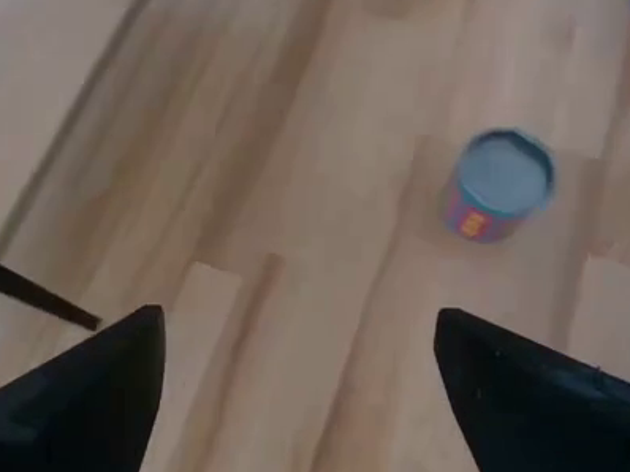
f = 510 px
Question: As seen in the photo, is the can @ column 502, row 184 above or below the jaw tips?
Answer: above

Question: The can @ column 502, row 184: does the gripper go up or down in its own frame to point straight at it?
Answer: down

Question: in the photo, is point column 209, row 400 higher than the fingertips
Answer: no

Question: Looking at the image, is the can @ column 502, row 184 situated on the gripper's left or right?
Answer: right

